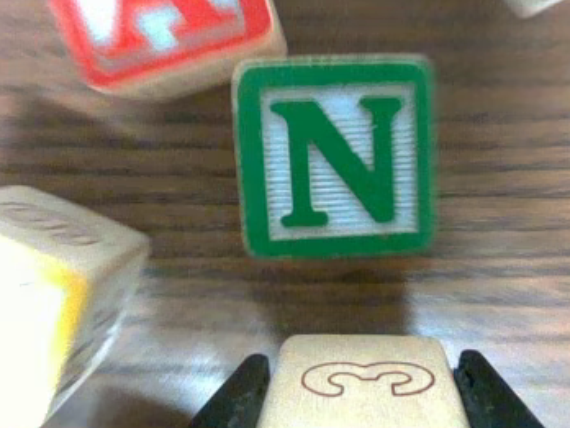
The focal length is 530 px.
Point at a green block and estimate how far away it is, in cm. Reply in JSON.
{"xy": [336, 140], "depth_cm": 7.9}
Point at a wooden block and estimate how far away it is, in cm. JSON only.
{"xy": [0, 286], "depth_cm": 8.0}
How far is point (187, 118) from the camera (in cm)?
10.8
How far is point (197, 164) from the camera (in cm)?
10.9
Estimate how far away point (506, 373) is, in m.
0.119
